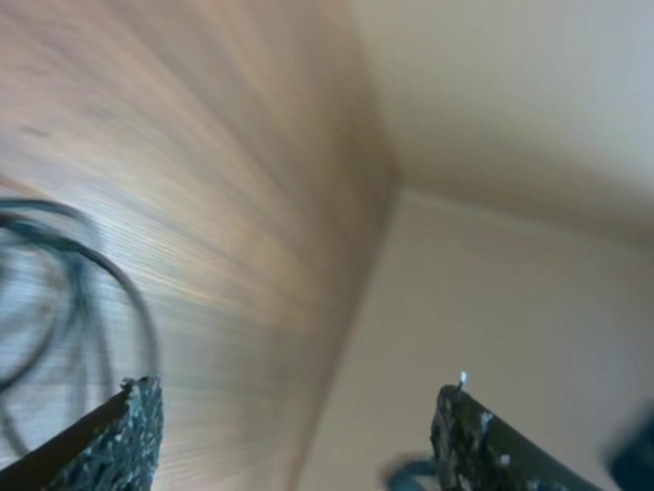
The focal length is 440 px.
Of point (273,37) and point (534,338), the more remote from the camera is point (534,338).
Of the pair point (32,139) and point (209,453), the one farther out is point (209,453).
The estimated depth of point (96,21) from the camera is 9.8 inches.
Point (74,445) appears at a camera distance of 2.4 inches.
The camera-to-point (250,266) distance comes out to 19.4 inches.
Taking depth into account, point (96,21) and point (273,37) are 7.7 inches apart.
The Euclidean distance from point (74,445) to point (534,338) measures 38.0 inches.
